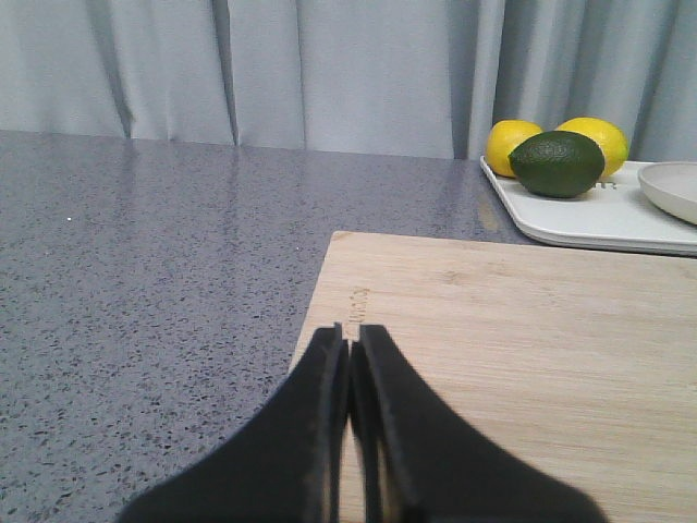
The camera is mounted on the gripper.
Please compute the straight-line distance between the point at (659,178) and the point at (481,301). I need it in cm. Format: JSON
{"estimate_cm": 38.7}
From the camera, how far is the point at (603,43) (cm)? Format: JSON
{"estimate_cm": 64.9}
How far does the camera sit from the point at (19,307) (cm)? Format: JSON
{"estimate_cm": 30.1}
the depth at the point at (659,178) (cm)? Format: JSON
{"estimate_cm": 57.4}
